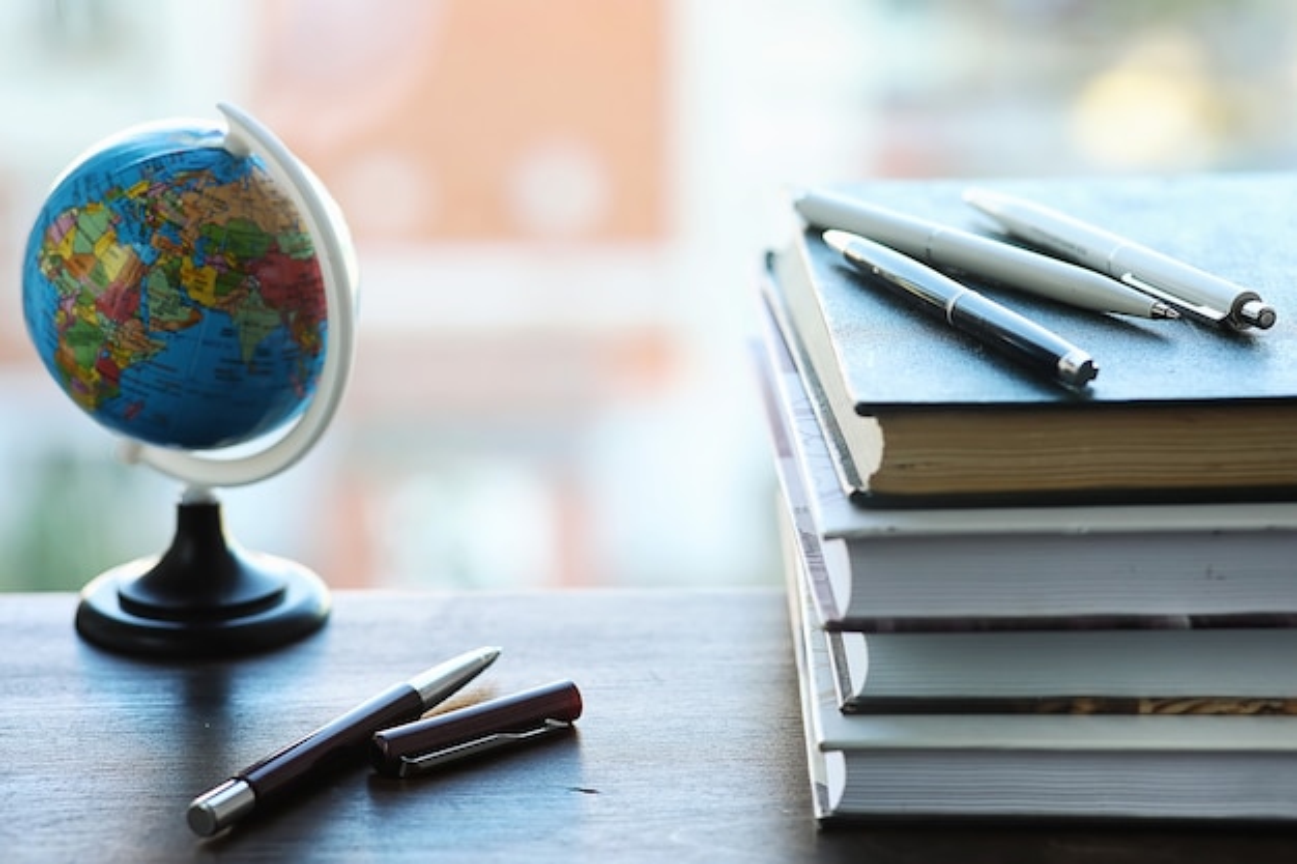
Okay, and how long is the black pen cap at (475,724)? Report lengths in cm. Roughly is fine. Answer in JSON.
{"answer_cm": 6}
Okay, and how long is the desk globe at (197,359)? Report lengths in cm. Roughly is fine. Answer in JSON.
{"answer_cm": 17}
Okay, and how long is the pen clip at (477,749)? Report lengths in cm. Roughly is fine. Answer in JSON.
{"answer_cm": 5}
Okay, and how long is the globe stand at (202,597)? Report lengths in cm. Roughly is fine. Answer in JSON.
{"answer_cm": 8}
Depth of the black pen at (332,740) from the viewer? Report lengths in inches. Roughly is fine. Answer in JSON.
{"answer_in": 29}
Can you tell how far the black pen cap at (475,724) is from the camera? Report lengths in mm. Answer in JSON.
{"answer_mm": 762}
